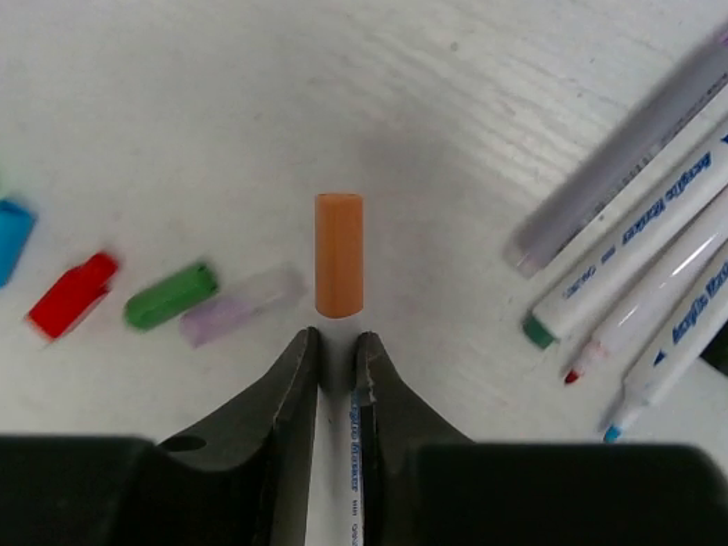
The camera sees pixel column 343, row 10 at a depth of 0.16 metres.
Pixel column 286, row 226 lies at roughly 0.18 metres from the camera.
Measured from the camera, pixel column 190, row 65 is 0.17 metres away.
Relative to the camera, pixel column 502, row 388 sits at a depth of 0.18 metres.
